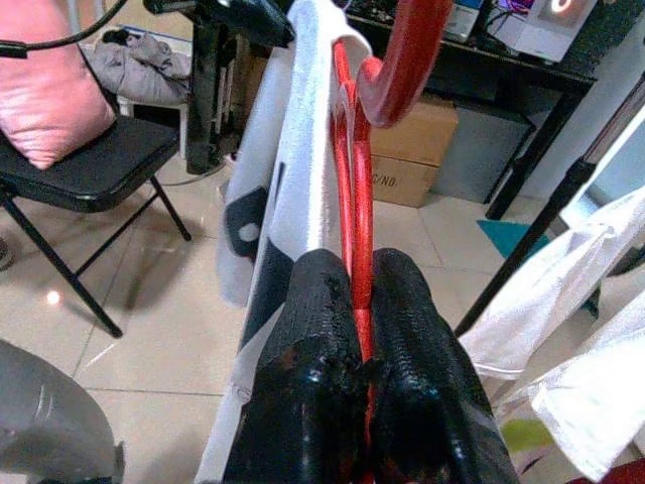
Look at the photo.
From where this photo was taken, how far away is the pink cushion @ [49, 90]?
A: 866 mm
B: 1494 mm
C: 2576 mm
Answer:
A: 866 mm
Check: the spot at pixel [130, 271] nearer than 800 mm to camera?
A: Yes
B: No
Answer:
B: No
Find the depth of the spot at pixel [180, 281].
A: 1203 mm
B: 502 mm
C: 777 mm
Answer:
A: 1203 mm
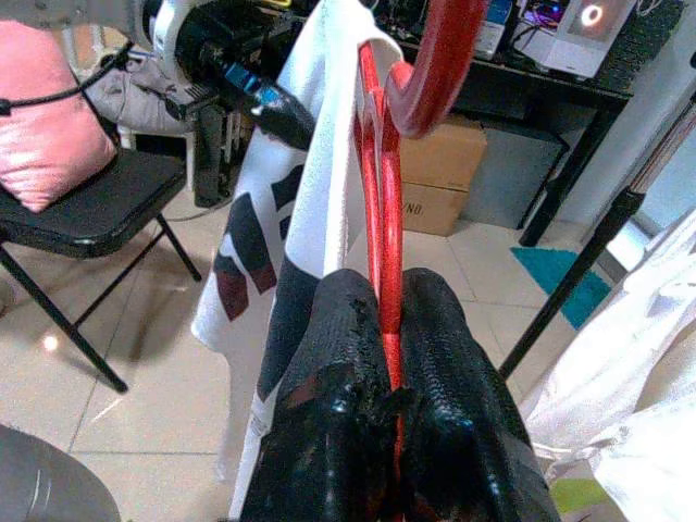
From where this photo was taken, how far away is the spot at pixel [231, 239]?
A: 797 mm
B: 1258 mm
C: 505 mm
D: 320 mm
Answer:
D: 320 mm
Check: the spot at pixel [367, 323] nearer than 30 mm to camera?
A: Yes
B: No
Answer:
B: No
Find the depth of the spot at pixel [51, 176].
A: 870 mm
B: 460 mm
Answer:
A: 870 mm
